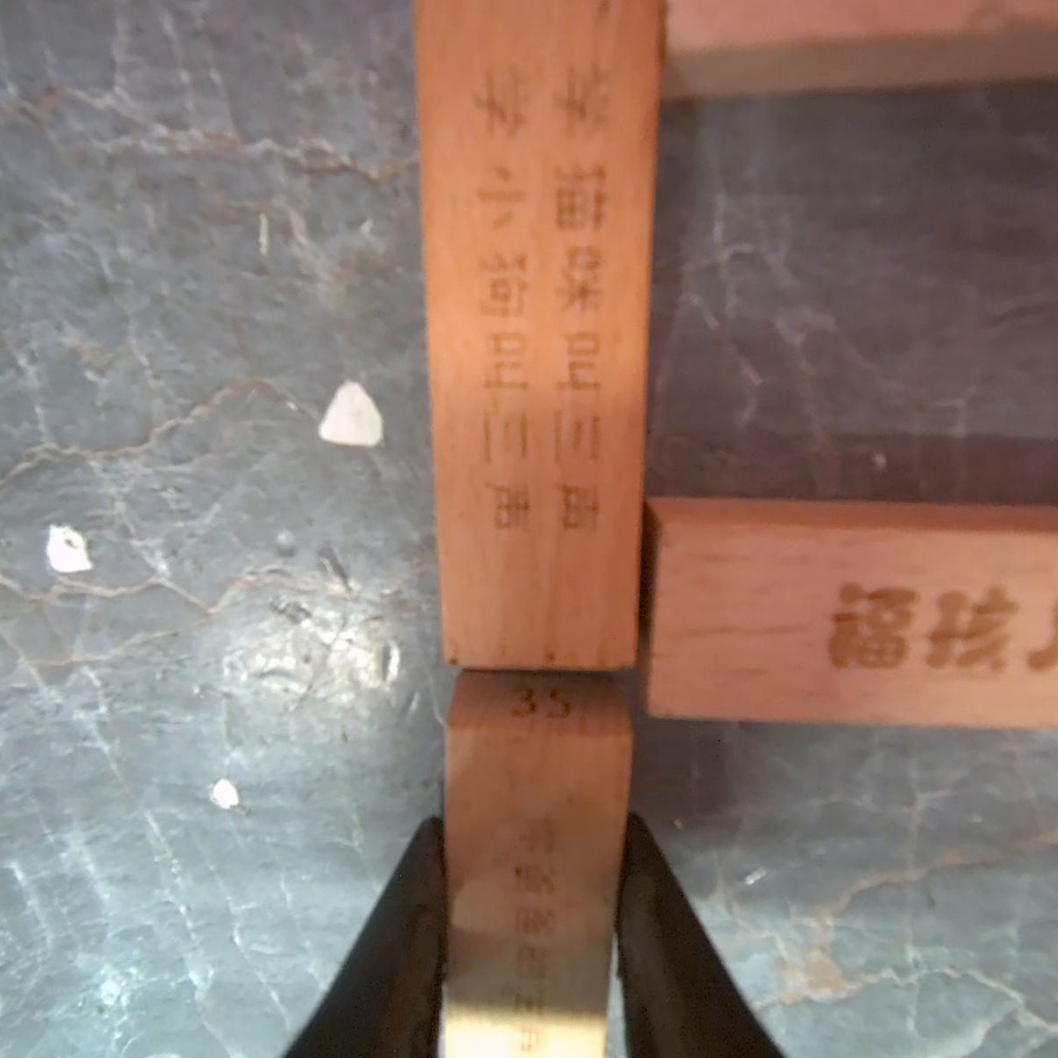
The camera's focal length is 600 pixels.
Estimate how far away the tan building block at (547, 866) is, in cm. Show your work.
Physical size ≈ 2.4 cm
Endpoints: (445, 863), (621, 869)
Size in pixels = sqrt((621 - 445)^2 + (869 - 863)^2) = 176 px
Depth = focal length * physical size / size in pixels = 600 * 2.4 / 176 = 8.2 cm
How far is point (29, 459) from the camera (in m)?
0.087
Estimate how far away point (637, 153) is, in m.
0.062
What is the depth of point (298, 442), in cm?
8.5
